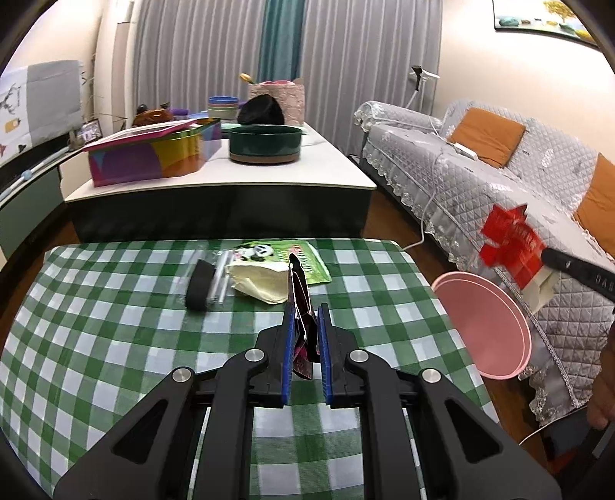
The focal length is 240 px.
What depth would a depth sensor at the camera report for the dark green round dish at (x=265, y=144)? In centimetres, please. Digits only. 36.7
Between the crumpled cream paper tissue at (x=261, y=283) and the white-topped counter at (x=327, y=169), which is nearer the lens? crumpled cream paper tissue
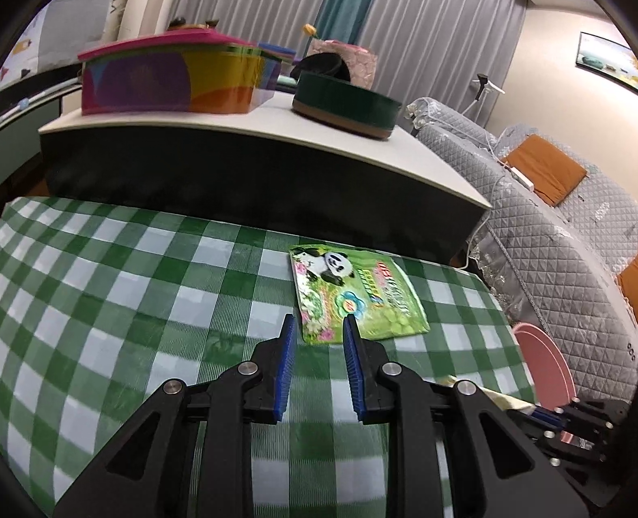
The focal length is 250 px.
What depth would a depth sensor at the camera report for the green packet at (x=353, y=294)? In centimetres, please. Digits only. 20.2
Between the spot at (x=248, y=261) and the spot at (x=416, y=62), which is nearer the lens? spot at (x=248, y=261)
